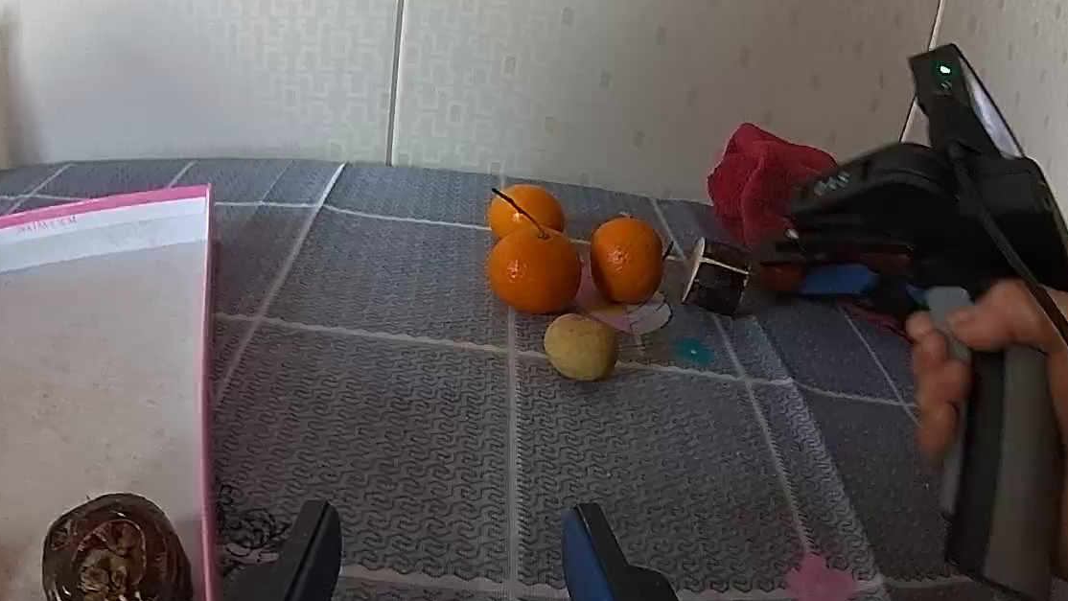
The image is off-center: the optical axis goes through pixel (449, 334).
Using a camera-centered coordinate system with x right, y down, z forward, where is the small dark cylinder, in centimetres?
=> (12.8, -4.0, 25.8)
